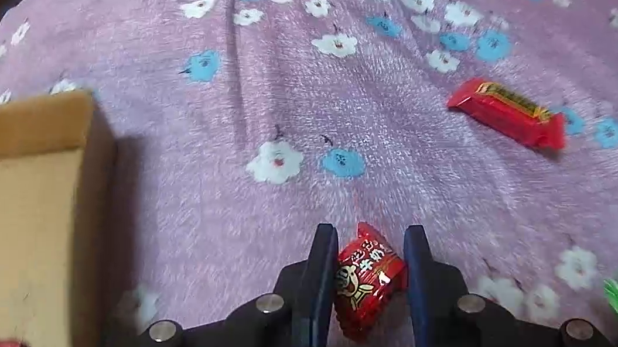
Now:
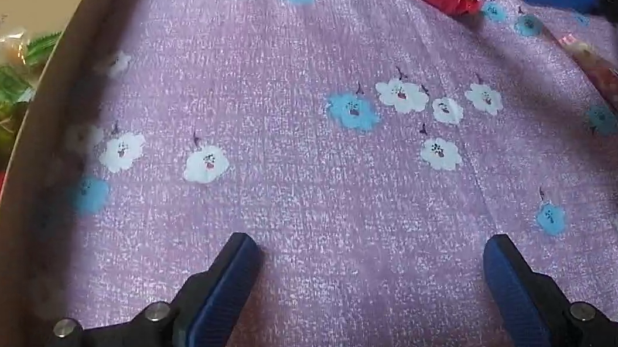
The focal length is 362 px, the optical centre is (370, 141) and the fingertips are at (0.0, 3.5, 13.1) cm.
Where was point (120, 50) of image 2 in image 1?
[138, 283]
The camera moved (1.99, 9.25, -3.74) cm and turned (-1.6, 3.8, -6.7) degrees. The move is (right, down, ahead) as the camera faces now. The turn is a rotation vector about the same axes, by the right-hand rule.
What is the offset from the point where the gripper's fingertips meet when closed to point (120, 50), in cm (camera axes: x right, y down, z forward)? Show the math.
Same point in image 1: (138, 283)
Lens distortion: too large to triangulate
Estimated depth ≈ 15.3 cm
Right of the camera ≈ -13.2 cm
Down from the camera ≈ -4.8 cm
From the fingertips = (right, down, depth) - fingertips = (-13.2, -4.8, 15.3) - (0.0, 3.5, 13.1) = (-13.2, -8.3, 2.2) cm
If I closed now, would that point be between the fingertips? no
